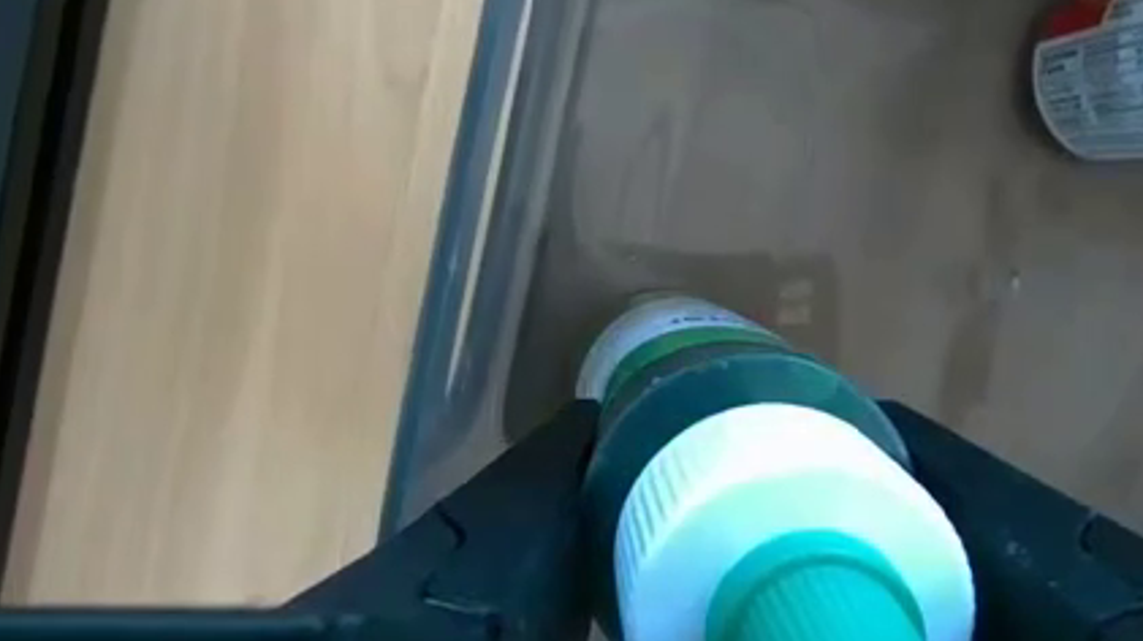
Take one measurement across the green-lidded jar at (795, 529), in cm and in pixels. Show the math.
Actual size ≈ 3.0 cm
Opposite edges: (593, 529), (951, 529)
Size in the image = 951 - 593 = 358 px
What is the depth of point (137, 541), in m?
0.15
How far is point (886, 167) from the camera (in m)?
0.16
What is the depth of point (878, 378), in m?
0.16
